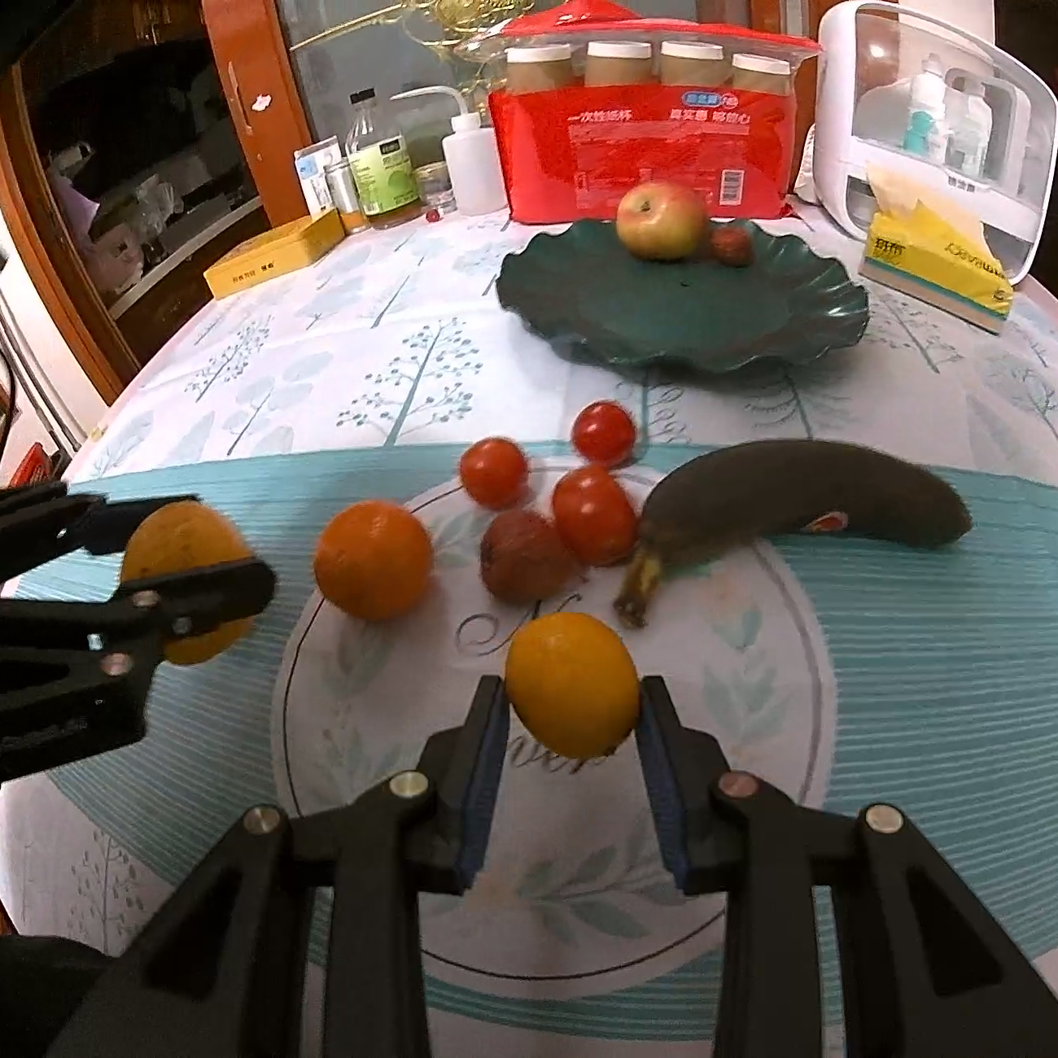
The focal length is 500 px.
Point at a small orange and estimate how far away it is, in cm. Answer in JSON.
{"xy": [574, 686], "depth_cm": 10.6}
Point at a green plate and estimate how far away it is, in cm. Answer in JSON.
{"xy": [773, 326], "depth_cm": 26.2}
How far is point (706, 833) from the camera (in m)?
0.070
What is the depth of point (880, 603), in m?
0.163
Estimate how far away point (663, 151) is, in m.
0.331
